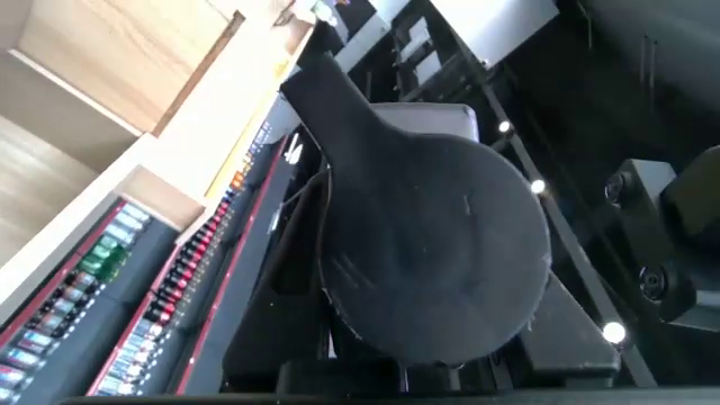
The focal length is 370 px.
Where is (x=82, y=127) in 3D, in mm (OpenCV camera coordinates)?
(-559, -142, 740)

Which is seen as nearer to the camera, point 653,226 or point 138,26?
point 653,226

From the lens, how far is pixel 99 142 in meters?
0.759

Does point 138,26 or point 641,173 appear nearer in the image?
point 641,173

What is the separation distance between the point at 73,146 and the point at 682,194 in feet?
3.163

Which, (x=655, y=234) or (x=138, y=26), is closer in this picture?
(x=655, y=234)

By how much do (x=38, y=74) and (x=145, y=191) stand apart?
1.005 feet

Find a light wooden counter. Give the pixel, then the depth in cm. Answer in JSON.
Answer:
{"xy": [90, 56], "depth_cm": 66.1}

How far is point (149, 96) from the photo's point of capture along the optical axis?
0.711 m

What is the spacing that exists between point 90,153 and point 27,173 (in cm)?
11.5

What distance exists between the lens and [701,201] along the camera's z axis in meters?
0.172

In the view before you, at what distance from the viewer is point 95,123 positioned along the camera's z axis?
73.4cm

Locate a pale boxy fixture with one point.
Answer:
(434, 114)

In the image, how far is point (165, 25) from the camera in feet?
2.055

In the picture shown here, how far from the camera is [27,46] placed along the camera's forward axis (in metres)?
0.648

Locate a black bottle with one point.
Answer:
(434,241)

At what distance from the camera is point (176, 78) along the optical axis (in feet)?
2.253

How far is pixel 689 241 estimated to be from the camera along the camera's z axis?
0.175m

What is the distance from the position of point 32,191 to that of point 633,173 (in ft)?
2.984

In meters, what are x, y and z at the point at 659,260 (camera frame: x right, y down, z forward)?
(0.149, 0.031, 0.179)
